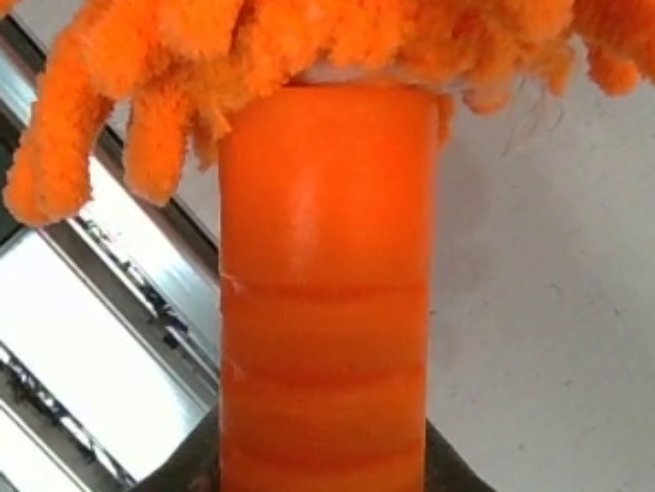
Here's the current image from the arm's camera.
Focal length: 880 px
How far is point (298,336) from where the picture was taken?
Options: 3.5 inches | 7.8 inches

3.5 inches

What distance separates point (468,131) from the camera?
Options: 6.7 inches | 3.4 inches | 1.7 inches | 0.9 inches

6.7 inches

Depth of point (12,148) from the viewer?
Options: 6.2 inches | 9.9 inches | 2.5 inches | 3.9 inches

6.2 inches

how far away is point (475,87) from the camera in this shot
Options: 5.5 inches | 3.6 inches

3.6 inches

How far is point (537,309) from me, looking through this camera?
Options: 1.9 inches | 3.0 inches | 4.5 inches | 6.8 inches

6.8 inches

